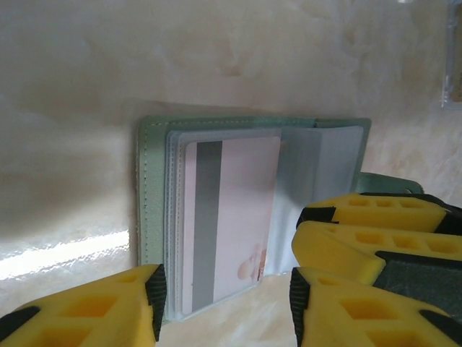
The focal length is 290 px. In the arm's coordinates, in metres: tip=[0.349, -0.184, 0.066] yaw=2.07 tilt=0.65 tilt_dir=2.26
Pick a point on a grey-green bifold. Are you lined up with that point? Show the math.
Grey-green bifold: at (151, 188)
Going straight down, the gripper lands at: (172, 227)
Gap right in the picture ≈ -0.006 m
Gap up in the picture ≈ 0.018 m
Picture right, in the arm's axes = (cos(yaw), sin(yaw)) = (cos(2.07), sin(2.07)) = (-0.479, 0.878)
Picture up, in the arm's axes = (-sin(yaw), cos(yaw)) = (-0.878, -0.479)
Move = gap right * picture right + gap up * picture up = -0.006 * (-0.479, 0.878) + 0.018 * (-0.878, -0.479) = (-0.013, -0.014) m
Target = tip + move = (0.349, -0.184) + (-0.013, -0.014) = (0.336, -0.198) m
Distance to move = sqrt((-0.013)^2 + (-0.014)^2) = 0.019 m
Lined up (within 0.02 m)? 0.019 < 0.02, so yes
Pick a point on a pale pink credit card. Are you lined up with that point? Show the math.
Pale pink credit card: at (238, 217)
Going straight down, the gripper lands at: (172, 227)
Gap right in the picture ≈ 0.035 m
Gap up in the picture ≈ -0.004 m
Picture right, in the arm's axes = (cos(yaw), sin(yaw)) = (cos(2.07), sin(2.07)) = (-0.479, 0.878)
Picture up, in the arm's axes = (-sin(yaw), cos(yaw)) = (-0.878, -0.479)
Move = gap right * picture right + gap up * picture up = 0.035 * (-0.479, 0.878) + (-0.004) * (-0.878, -0.479) = (-0.013, 0.033) m
Target = tip + move = (0.349, -0.184) + (-0.013, 0.033) = (0.336, -0.151) m
Distance to move = sqrt((-0.013)^2 + 0.033^2) = 0.035 m
Lined up (within 0.02 m)? 0.035 >= 0.02, so no
